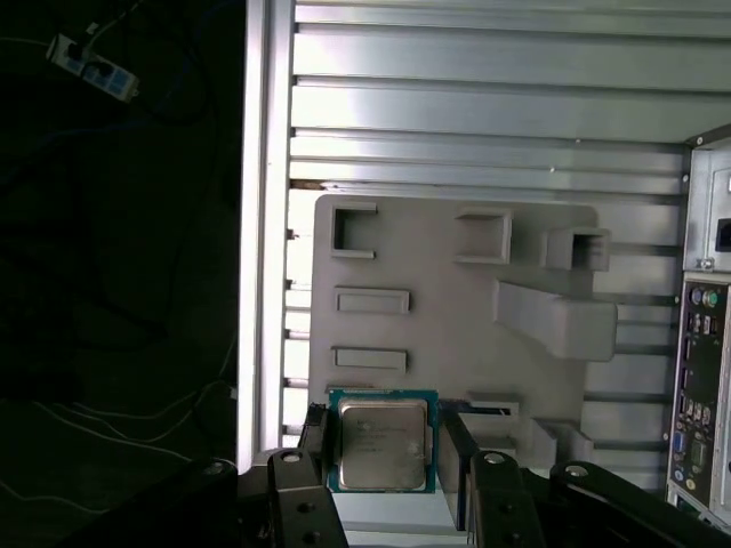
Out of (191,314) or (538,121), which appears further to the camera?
(191,314)

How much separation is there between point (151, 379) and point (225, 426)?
0.795 feet

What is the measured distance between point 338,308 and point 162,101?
1.09 metres

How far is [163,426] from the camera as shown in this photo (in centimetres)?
125.0

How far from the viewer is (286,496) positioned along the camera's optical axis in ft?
0.30

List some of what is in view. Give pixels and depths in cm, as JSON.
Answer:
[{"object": "grey holder tray", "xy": [457, 308], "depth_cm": 35.2}, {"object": "cpu", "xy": [379, 443], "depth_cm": 15.4}]

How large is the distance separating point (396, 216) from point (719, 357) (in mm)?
243

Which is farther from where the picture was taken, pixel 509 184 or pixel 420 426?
pixel 509 184

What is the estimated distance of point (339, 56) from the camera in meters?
0.35

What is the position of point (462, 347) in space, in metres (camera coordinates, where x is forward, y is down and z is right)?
(0.355, 0.051, 0.077)

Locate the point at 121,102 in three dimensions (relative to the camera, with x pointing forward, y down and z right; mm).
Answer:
(1172, -473, -632)

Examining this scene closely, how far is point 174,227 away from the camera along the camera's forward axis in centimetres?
119.9

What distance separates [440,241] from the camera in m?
0.35

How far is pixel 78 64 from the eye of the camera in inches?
45.76

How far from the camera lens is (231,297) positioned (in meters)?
1.21

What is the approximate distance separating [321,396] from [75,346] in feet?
3.83

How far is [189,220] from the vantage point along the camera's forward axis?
119.7 cm

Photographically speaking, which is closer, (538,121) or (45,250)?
(538,121)
